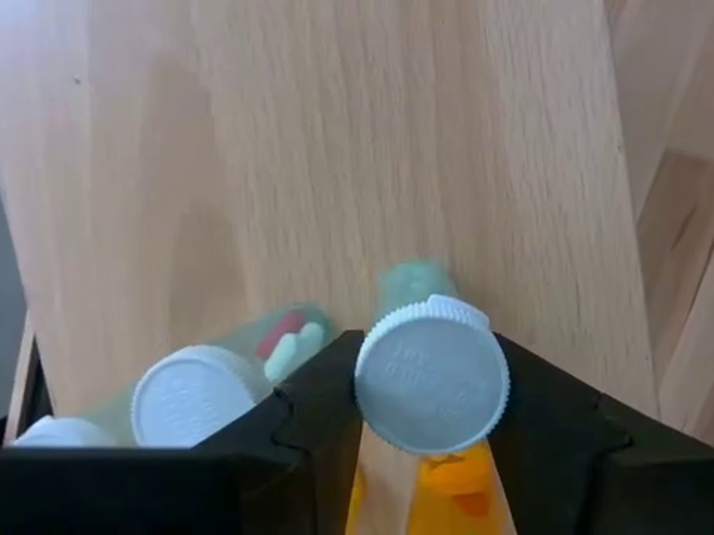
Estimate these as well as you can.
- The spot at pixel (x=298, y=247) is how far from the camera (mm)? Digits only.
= 148
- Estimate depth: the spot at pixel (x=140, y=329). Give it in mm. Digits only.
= 161
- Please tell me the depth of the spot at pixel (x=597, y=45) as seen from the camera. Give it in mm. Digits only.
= 123
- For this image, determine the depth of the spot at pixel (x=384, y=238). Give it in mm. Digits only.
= 142
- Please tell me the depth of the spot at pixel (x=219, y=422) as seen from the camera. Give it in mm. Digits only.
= 90
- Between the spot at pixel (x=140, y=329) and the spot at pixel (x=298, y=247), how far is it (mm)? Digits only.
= 60
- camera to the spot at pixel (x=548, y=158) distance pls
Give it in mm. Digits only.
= 130
